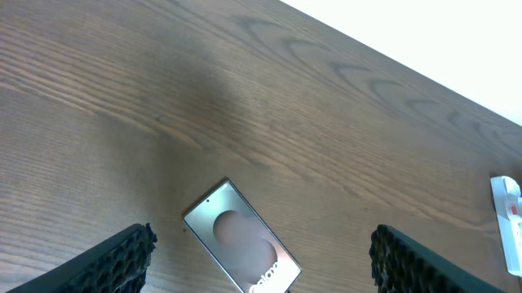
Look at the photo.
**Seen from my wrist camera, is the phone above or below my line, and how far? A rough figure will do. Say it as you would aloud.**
Nineteen centimetres down

